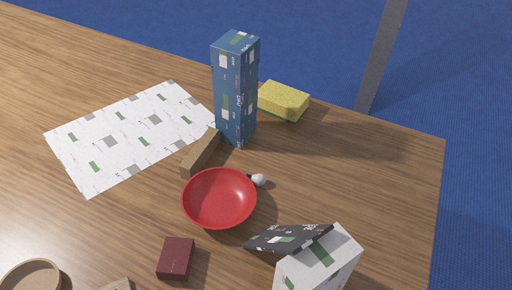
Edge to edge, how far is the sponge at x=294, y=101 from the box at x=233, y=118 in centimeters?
6
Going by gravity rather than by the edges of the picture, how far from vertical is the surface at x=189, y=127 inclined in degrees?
90
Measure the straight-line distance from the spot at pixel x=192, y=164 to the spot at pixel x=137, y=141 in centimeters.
15
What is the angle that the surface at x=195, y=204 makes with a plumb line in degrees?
57
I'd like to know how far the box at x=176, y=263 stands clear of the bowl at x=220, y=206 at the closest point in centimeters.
2
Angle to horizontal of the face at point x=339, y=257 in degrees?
0
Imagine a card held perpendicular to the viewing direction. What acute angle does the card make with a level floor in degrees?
44
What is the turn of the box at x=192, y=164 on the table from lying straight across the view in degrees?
67
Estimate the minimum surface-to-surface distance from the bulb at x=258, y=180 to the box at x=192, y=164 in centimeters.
8
